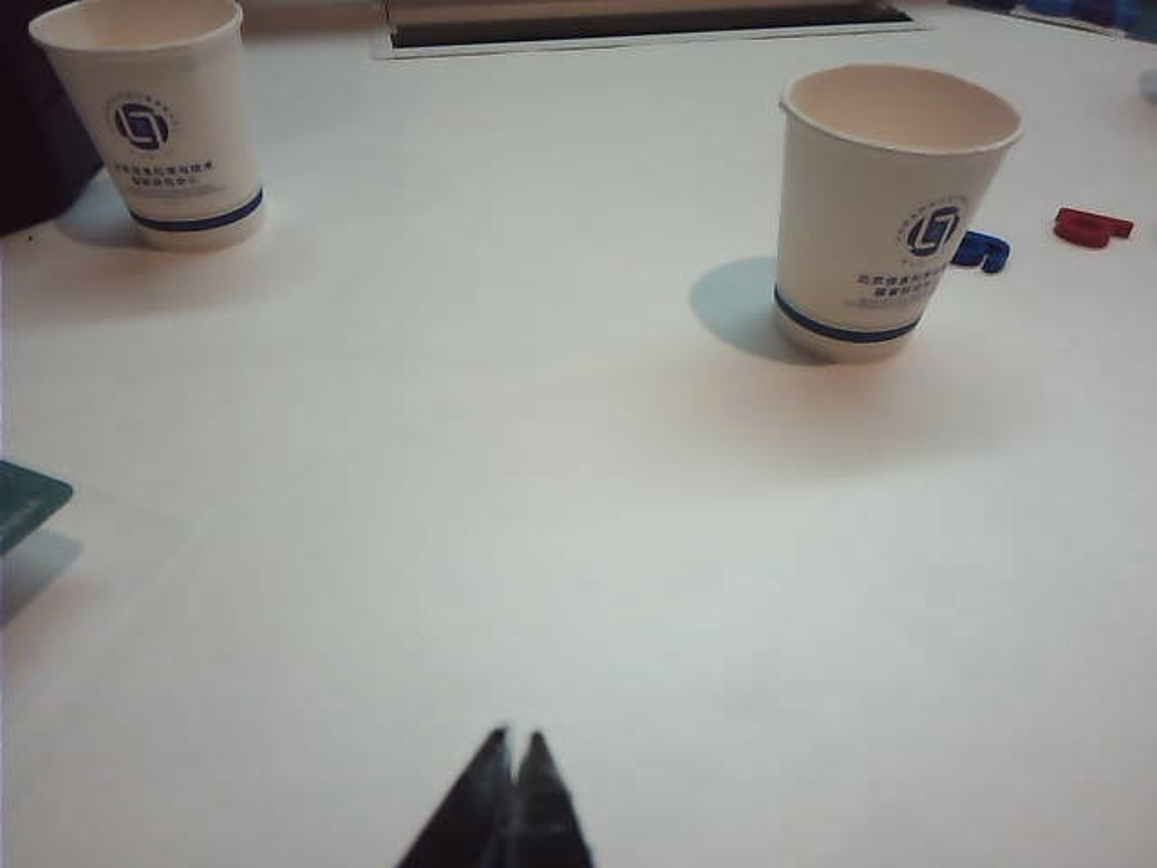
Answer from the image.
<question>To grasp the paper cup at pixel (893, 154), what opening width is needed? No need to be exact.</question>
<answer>Roughly 6 cm.</answer>
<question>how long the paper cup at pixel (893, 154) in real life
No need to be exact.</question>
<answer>Roughly 10 cm.</answer>
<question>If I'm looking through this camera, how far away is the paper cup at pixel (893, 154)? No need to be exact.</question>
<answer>Roughly 24 cm.</answer>
